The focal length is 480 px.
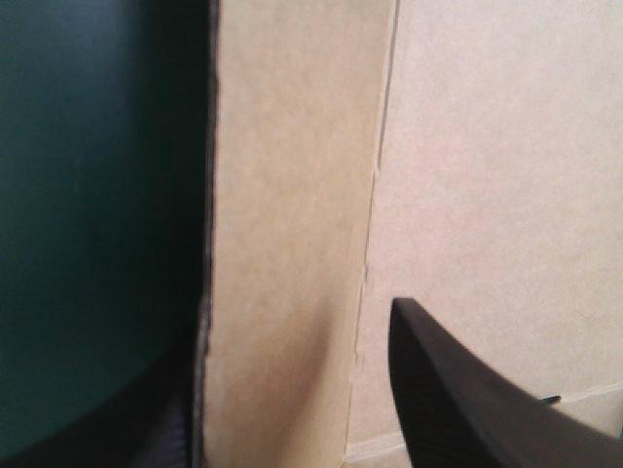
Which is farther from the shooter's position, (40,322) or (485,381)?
(40,322)

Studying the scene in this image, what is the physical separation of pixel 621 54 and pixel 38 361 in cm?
22.8

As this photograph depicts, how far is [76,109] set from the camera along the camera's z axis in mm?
121

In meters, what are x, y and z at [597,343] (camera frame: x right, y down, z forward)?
(0.139, 0.064, 0.234)

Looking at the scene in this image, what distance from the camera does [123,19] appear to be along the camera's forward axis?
12.0 cm

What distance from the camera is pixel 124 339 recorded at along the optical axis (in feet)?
0.463

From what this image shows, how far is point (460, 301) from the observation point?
7.53 inches

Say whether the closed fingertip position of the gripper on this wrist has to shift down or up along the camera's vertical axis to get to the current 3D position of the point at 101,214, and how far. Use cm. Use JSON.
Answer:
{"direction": "up", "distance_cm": 3.0}

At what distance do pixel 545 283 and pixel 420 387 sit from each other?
140mm

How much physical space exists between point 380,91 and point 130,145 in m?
0.076

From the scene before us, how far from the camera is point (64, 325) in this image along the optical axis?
13.3 centimetres

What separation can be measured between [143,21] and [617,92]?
0.592 feet

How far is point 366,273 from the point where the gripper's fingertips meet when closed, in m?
0.053

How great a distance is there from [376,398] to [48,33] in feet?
0.527

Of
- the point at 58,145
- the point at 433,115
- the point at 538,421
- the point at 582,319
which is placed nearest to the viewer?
the point at 538,421

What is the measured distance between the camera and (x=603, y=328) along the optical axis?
0.233m

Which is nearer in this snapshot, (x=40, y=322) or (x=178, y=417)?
(x=178, y=417)

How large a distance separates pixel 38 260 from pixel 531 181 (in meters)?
0.172

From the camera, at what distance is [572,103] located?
0.186m

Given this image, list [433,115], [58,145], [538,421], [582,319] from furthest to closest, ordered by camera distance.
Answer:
[582,319] → [433,115] → [58,145] → [538,421]

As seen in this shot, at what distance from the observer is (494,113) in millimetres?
173

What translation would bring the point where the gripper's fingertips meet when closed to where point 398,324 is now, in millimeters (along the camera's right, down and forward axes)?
(19, -6, -13)

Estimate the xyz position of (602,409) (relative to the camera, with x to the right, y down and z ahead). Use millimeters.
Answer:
(152, 103, 251)

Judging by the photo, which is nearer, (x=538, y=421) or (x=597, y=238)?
(x=538, y=421)

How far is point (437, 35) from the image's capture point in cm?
15.6

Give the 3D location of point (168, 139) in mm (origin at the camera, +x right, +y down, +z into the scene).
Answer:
(-38, -19, 131)

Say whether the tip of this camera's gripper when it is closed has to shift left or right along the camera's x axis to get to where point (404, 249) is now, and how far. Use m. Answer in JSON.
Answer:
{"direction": "right", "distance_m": 0.033}
